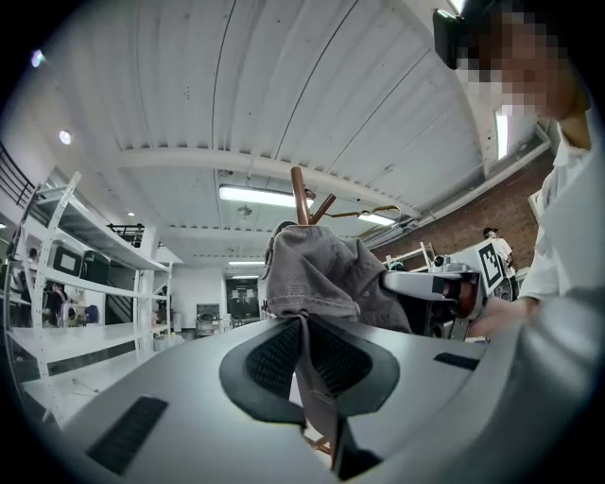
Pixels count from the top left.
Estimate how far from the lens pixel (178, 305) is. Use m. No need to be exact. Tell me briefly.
Roughly 3.9 m.
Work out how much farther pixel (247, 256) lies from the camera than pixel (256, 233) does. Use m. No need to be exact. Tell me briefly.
I'd say 1.2 m.
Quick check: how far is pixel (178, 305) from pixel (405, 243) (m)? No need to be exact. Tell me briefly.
Straight line: 7.9 m.
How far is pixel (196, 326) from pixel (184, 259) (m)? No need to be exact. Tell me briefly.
Looks like 2.5 m.
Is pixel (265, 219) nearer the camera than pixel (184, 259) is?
Yes
